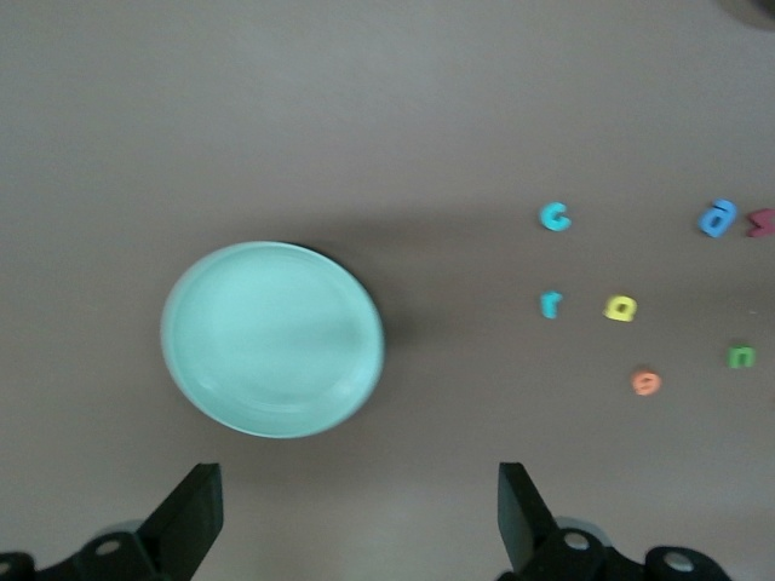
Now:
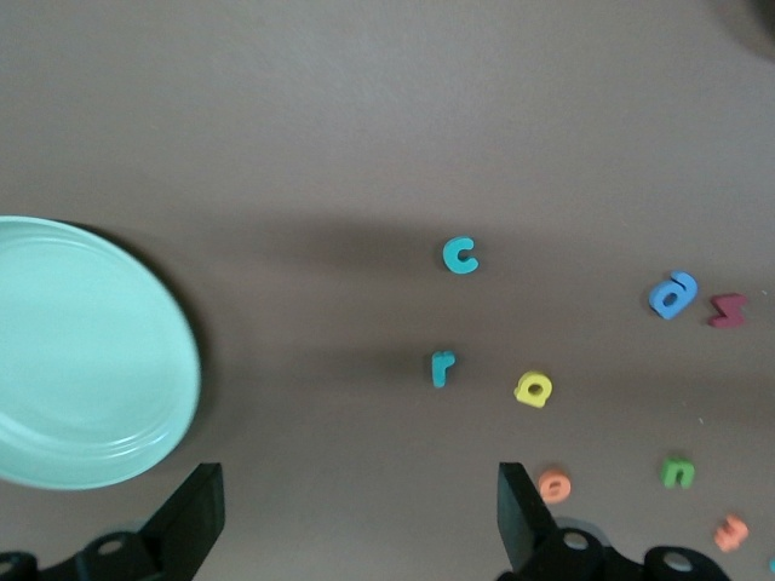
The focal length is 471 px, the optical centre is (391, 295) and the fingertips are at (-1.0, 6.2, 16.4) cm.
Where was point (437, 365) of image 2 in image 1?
[547, 302]
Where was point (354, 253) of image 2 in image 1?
[475, 228]
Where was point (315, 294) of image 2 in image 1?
[451, 265]
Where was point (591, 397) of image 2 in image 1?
[665, 307]
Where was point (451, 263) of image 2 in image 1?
[548, 223]
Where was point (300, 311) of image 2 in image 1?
[442, 279]
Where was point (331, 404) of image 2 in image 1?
[472, 345]
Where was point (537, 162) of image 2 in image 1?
[600, 136]
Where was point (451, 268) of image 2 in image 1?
[548, 227]
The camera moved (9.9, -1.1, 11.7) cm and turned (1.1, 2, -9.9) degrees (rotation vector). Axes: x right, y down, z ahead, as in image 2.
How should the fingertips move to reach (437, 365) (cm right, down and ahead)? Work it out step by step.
In image 1: (547, 302)
Lens distortion: small
Without the rotation = (547, 302) rotated by (-1.1, -2, 9.9) degrees = (525, 336)
Parallax in x = 525 − 437 = 88 px
Pixels from centre = 525 − 391 = 134 px
Depth = (focal length × move right − pixels from centre × move ahead) ÷ parallax = (471 × 9.9 − 134 × 11.7) ÷ 88 = (4662.9 − 1567.8) ÷ 88 = 3095.1 ÷ 88 = 35.2 cm
Right of the camera = (x − centre x) × depth ÷ focal length = (437 − 391) × 35.2 ÷ 471 = 3.4 cm
Down from the camera = (y − centre y) × depth ÷ focal length = (365 − 295) × 35.2 ÷ 471 = 5.2 cm
From the fingertips = (right, down, depth) − fingertips = (3.4, 5.2, 35.2) − (-1.0, 6.2, 16.4) = (4.4, -1.0, 18.8) cm
Between the fingers? no
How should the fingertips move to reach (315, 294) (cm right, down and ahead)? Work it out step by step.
In image 1: (451, 265)
Lens distortion: small
Without the rotation = (451, 265) rotated by (-1.1, -2, 9.9) degrees = (438, 283)
Parallax in x = 438 − 315 = 123 px
Pixels from centre = 438 − 391 = 47 px
Depth = (focal length × move right − pixels from centre × move ahead) ÷ parallax = (471 × 9.9 − 47 × 11.7) ÷ 123 = (4662.9 − 549.9) ÷ 123 = 4113 ÷ 123 = 33.4 cm
Right of the camera = (x − centre x) × depth ÷ focal length = (315 − 391) × 33.4 ÷ 471 = -5.4 cm
Down from the camera = (y − centre y) × depth ÷ focal length = (294 − 295) × 33.4 ÷ 471 = -0.1 cm
From the fingertips = (right, down, depth) − fingertips = (-5.4, -0.1, 33.4) − (-1.0, 6.2, 16.4) = (-4.4, -6.3, 17.0) cm
Between the fingers? no
